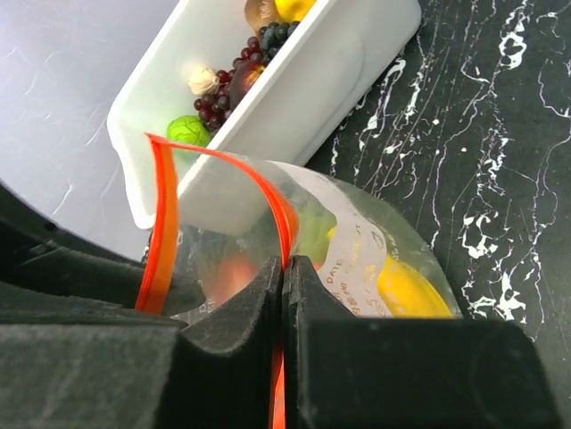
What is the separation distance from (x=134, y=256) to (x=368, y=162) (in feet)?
1.67

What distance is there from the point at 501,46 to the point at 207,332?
428 millimetres

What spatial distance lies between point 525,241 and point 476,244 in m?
0.04

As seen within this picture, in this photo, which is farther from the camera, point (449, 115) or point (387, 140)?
point (387, 140)

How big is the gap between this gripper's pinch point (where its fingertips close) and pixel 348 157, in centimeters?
33.9

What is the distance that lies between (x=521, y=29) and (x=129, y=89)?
53.6 cm

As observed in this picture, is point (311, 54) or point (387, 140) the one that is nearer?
point (311, 54)

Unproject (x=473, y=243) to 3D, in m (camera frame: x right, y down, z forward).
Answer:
(0.169, 0.026, 0.339)

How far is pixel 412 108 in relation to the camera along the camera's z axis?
16.85 inches

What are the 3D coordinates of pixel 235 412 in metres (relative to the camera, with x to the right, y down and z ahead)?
(-0.008, 0.031, 0.061)

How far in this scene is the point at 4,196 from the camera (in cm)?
19.6

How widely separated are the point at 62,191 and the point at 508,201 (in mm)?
657

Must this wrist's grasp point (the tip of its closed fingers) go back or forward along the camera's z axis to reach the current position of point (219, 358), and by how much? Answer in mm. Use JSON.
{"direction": "back", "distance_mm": 100}

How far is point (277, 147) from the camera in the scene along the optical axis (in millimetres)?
446

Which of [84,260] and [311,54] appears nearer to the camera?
[84,260]

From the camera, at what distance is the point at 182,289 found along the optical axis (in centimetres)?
20.1

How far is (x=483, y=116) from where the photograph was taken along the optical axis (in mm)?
369

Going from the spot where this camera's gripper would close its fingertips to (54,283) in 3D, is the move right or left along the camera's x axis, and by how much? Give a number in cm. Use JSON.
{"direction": "left", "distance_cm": 11.8}

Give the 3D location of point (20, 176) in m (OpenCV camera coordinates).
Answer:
(-0.411, -0.059, 0.618)

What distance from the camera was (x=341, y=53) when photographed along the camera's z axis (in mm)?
406

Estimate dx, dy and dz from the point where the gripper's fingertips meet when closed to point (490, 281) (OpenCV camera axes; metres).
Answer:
(0.175, 0.039, 0.170)

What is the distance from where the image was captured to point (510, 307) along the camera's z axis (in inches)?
11.93

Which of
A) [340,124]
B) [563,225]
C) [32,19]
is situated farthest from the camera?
[32,19]

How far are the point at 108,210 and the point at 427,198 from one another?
0.57 metres

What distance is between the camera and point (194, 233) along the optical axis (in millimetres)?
196

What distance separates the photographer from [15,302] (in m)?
0.15

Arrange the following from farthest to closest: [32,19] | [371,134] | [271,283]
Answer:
[32,19], [371,134], [271,283]
